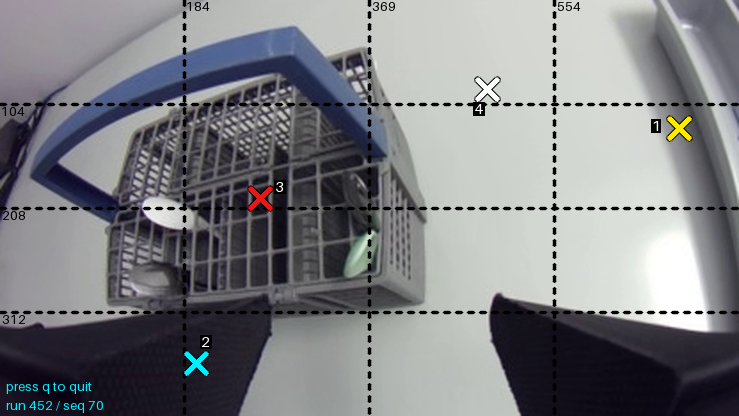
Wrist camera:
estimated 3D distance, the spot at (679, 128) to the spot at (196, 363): 37.3 centimeters.
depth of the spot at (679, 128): 26.8 centimeters.
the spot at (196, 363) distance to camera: 6.3 centimeters.
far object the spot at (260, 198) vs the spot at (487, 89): The spot at (487, 89).
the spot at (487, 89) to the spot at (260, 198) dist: 22.5 centimeters.
